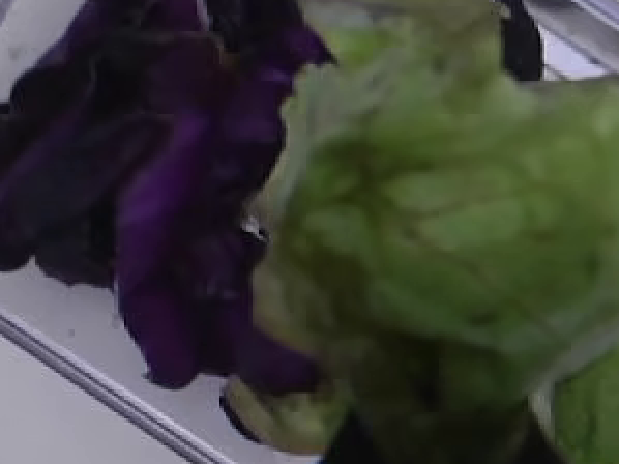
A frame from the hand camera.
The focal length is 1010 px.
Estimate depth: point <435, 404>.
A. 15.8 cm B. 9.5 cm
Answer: B
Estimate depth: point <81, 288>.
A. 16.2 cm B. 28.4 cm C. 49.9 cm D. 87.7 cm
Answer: B
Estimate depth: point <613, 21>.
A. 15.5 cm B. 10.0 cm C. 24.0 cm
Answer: C
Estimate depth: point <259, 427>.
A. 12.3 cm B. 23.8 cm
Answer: B
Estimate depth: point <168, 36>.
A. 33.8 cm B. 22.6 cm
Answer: B
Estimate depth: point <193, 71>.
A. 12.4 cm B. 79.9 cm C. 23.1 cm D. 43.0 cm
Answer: C
